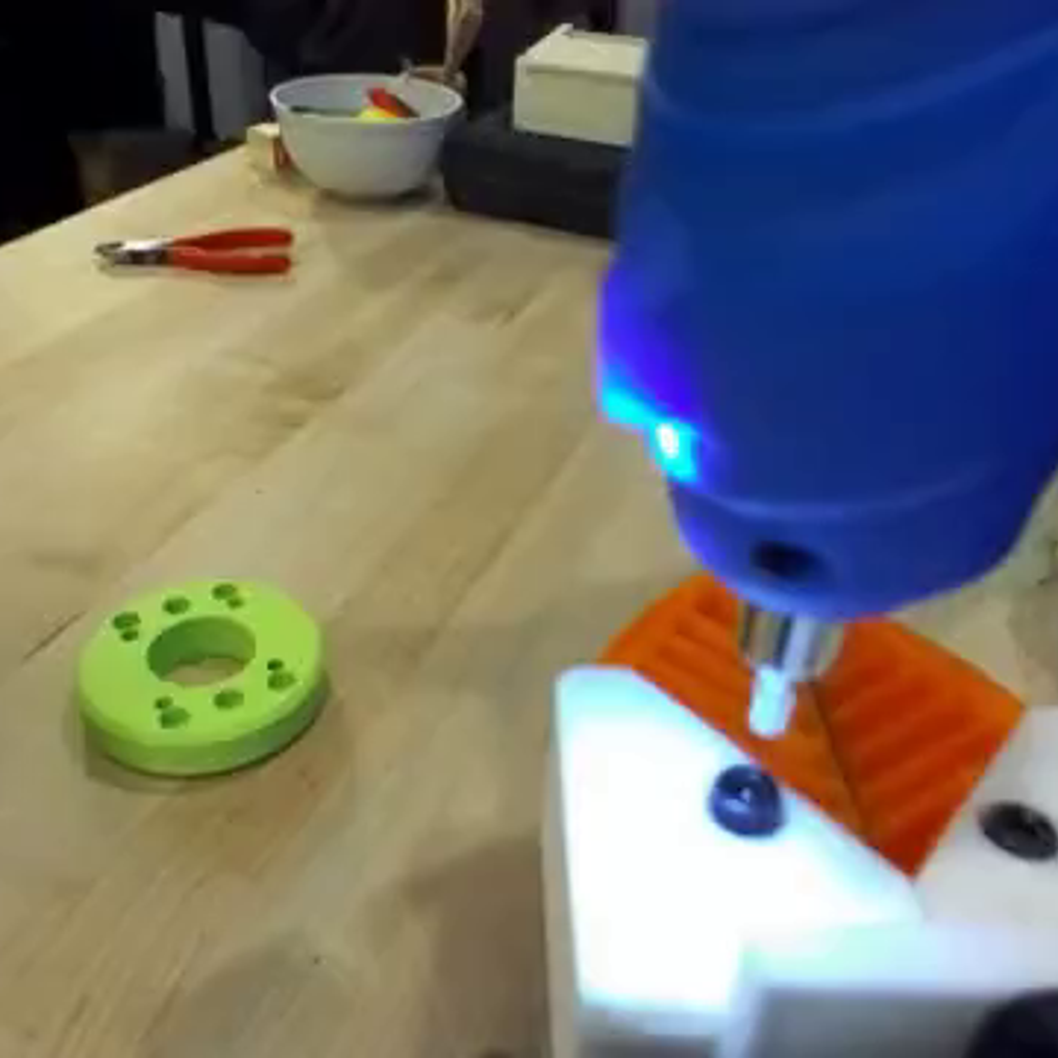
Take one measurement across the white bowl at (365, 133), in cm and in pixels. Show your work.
Actual span ~ 12.8 cm
Edges: (280, 136), (445, 136)
Span in pixels = 445 - 280 = 165 px
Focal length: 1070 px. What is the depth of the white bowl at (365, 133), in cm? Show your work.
Distance = focal length * actual span / span in pixels = 1070 * 12.8 / 165 = 83.0 cm
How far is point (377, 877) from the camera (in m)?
0.336
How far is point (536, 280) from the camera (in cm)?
74.3
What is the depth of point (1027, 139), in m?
0.067
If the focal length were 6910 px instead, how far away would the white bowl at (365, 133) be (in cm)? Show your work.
Distance = focal length * actual span / span in pixels = 6910 * 12.8 / 165 = 536.0 cm
